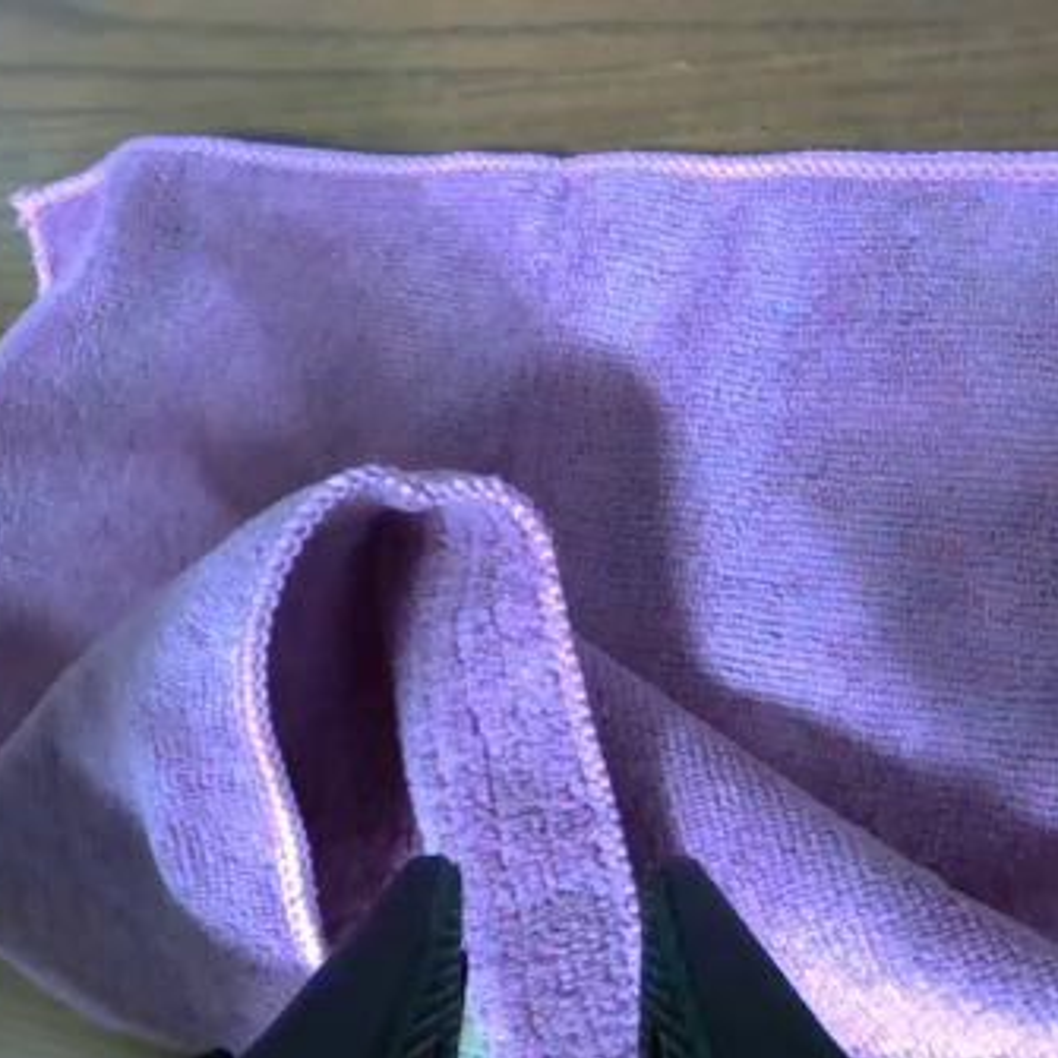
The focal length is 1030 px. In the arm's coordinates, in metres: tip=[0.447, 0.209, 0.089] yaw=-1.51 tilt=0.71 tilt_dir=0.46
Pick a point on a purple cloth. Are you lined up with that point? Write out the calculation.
Purple cloth: pixel (844, 604)
Where the gripper would land if lowered straight down: (721, 870)
Gap right in the picture ~ 0.023 m
Gap up in the picture ~ 0.047 m
Picture right, in the arm's axes = (cos(yaw), sin(yaw)) = (cos(-1.51), sin(-1.51)) = (0.061, -0.998)
Picture up, in the arm's axes = (-sin(yaw), cos(yaw)) = (0.998, 0.061)
Move = gap right * picture right + gap up * picture up = 0.023 * (0.061, -0.998) + 0.047 * (0.998, 0.061) = (0.048, -0.020) m
Goal = tip + move = (0.447, 0.209) + (0.048, -0.020) = (0.495, 0.189) m
Length of the move = sqrt(0.048**2 + (-0.020)**2) = 0.052 m
Lined up (within 0.02 m)? 0.052 >= 0.02, so no
